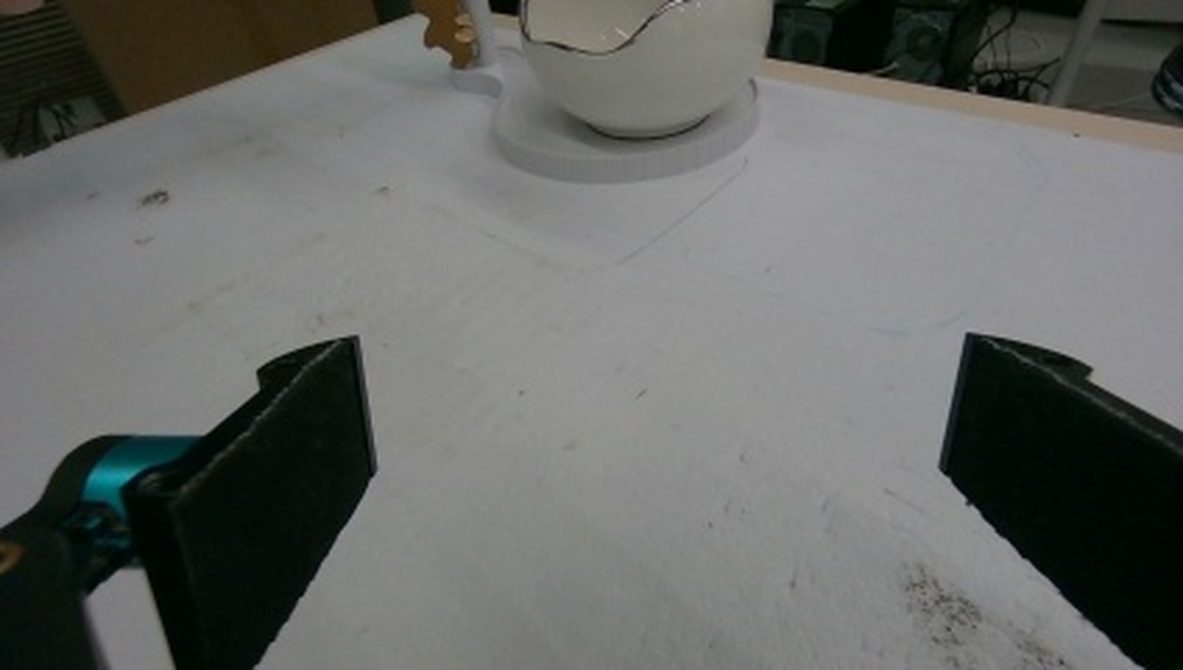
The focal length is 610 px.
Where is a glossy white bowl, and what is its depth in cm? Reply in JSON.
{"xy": [643, 62], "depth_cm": 28.4}
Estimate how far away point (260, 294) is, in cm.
29.1
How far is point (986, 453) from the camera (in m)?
0.09
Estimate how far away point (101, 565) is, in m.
0.06
